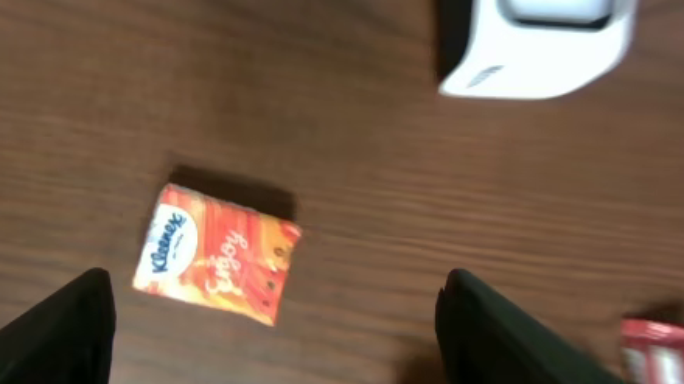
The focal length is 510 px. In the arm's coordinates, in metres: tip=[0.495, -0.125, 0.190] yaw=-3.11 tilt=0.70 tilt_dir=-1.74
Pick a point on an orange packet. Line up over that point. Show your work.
Orange packet: at (218, 244)
Spot straight below the gripper: (218, 260)
Offset right in the image ≈ -0.001 m
Offset up in the image ≈ 0.008 m
Image right, in the arm's axes = (cos(yaw), sin(yaw)) = (cos(-3.11), sin(-3.11)) = (-1.000, -0.032)
Image up, in the arm's axes = (-sin(yaw), cos(yaw)) = (0.032, -1.000)
Move = offset right * image right + offset up * image up = -0.001 * (-1.000, -0.032) + 0.008 * (0.032, -1.000) = (0.001, -0.008) m
New position = tip + move = (0.495, -0.125) + (0.001, -0.008) = (0.496, -0.133) m
Length of the move = sqrt(0.001^2 + (-0.008)^2) = 0.008 m
Lined up already (within 0.02 m)? 0.008 < 0.02, so yes
